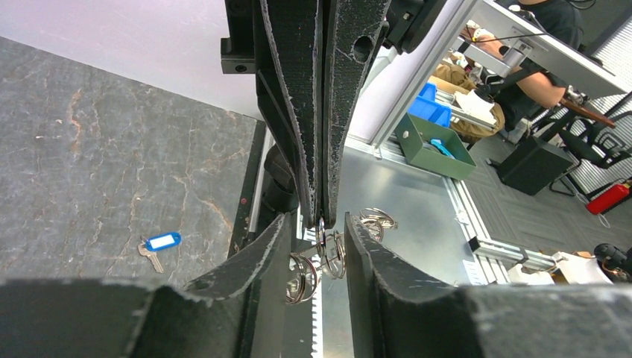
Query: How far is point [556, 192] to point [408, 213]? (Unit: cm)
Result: Approximately 343.6 centimetres.
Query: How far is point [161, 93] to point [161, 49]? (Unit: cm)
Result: Approximately 9.7 centimetres.
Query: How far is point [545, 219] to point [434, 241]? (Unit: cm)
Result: Approximately 268.9 centimetres.
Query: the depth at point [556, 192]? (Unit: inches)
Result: The camera is 131.1 inches from point [556, 192].
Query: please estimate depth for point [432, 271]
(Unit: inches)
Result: The depth is 25.3 inches.
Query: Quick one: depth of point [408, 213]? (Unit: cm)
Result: Maybe 73.9 centimetres.
